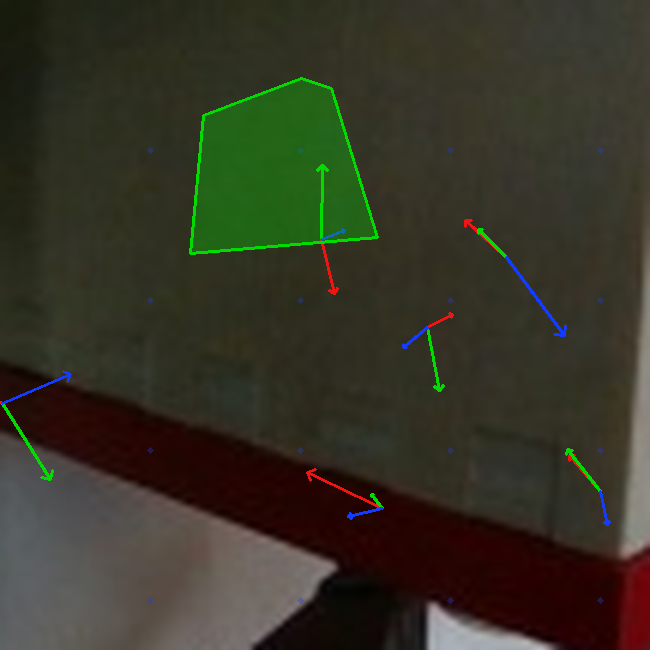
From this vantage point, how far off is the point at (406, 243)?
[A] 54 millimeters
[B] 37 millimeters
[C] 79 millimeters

[C] 79 millimeters

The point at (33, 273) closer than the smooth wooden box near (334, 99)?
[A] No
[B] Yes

[A] No

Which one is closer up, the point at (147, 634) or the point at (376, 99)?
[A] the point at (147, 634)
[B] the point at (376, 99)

[B] the point at (376, 99)

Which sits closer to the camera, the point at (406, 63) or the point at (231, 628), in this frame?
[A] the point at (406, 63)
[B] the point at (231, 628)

[A] the point at (406, 63)

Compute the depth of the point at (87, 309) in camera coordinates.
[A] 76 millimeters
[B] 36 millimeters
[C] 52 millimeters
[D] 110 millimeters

[D] 110 millimeters

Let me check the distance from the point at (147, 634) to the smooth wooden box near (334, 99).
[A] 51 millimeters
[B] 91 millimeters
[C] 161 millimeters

[B] 91 millimeters

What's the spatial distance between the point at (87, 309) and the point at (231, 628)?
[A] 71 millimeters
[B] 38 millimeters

[A] 71 millimeters

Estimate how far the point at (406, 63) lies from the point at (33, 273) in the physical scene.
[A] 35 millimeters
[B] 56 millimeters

[B] 56 millimeters

